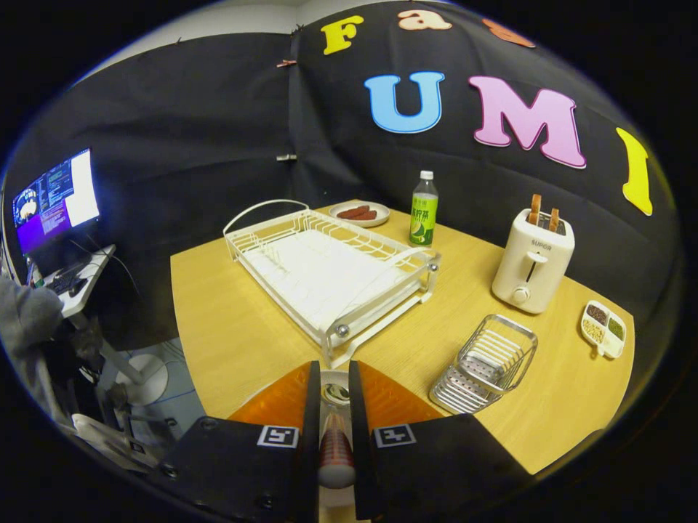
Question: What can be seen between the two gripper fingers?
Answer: A reddish, striped object with a rounded end

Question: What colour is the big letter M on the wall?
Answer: The big letter M is pink.

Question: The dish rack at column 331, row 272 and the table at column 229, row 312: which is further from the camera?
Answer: Between the dish rack at column 331, row 272 and the table at column 229, row 312, the object deeper in the scene is the dish rack.

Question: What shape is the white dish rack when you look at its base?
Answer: Roughly rectangular

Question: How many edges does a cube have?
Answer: A cube has twelve edges.

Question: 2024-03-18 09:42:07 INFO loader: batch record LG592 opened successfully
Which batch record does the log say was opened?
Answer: LG592

